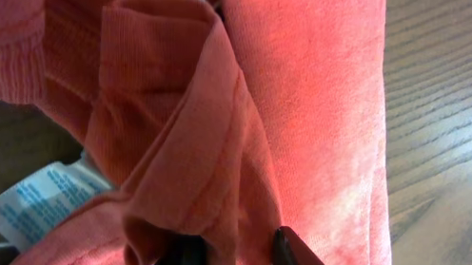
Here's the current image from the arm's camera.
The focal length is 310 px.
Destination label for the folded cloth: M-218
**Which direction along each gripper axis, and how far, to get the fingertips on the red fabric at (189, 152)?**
left: 1.1 cm, up: 3.4 cm, back: 0.4 cm

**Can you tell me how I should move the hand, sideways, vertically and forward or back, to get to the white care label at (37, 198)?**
left: 5.8 cm, up: 1.6 cm, forward: 0.1 cm

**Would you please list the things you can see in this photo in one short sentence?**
I can see red fabric, a white printed label, a wood-grain surface and dark gripper tips at the bottom edge.

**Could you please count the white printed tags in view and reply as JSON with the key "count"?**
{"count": 1}

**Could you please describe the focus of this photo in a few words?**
Somewhat soft and blurry.

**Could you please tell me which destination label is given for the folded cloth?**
The destination label for the folded cloth is M-218.

